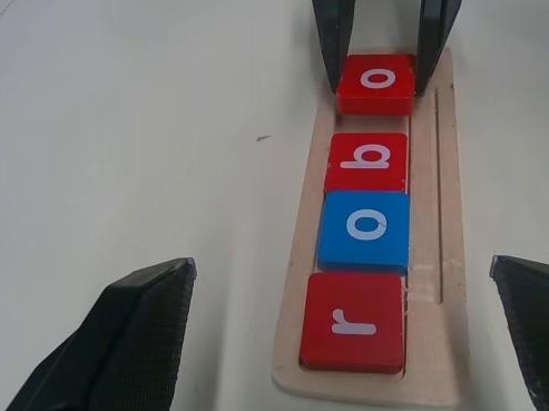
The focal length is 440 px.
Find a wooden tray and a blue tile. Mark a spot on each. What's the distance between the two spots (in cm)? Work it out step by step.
Wooden tray: pixel (432, 378), depth: about 11.6 cm
Blue tile: pixel (365, 224), depth: about 14.2 cm
Offset in the image plane: about 4.4 cm
Depth offset = 14.2 - 11.6 = 2.6 cm
Straight-line distance = sqrt(offset in the image plane^2 + depth offset^2) = sqrt(4.4^2 + 2.6^2) = 5.1 cm
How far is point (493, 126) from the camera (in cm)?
17.3
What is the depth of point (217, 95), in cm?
21.2
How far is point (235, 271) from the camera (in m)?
0.151
